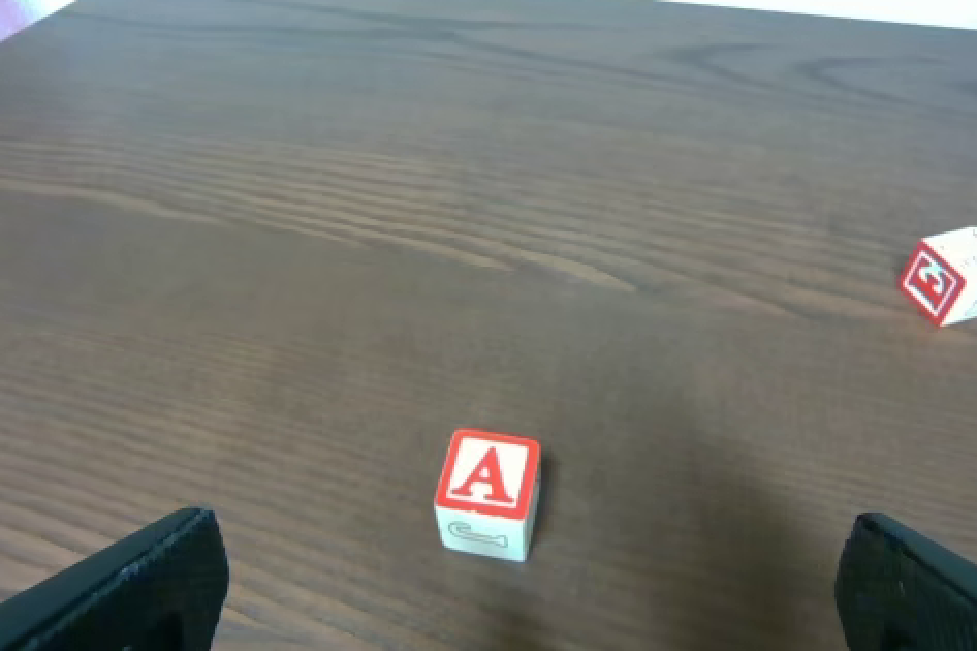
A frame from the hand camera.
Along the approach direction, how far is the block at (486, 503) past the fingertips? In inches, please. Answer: 3.7
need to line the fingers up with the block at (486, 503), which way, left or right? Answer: left
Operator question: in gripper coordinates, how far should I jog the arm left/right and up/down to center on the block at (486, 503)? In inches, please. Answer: left 0.5 and down 3.0
